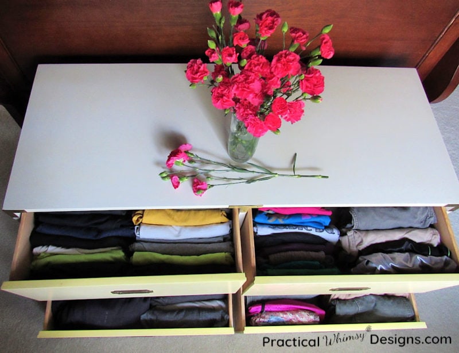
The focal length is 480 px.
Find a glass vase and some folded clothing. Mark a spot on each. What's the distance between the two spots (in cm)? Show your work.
Glass vase: at (240, 141), depth: about 134.8 cm
Folded clothing: at (77, 242), depth: about 148.5 cm
Difference across the image: about 58.3 cm
Depth difference = 148.5 - 134.8 = 13.7 cm
Distance = sqrt(difference across the image^2 + depth difference^2) = sqrt(58.3^2 + 13.7^2) = 59.9 cm
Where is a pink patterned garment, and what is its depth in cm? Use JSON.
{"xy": [285, 307], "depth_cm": 160.3}
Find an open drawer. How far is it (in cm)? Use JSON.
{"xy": [142, 332], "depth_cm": 153.0}
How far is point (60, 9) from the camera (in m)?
1.433
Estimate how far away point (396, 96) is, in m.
1.582
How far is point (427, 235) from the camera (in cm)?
156.2
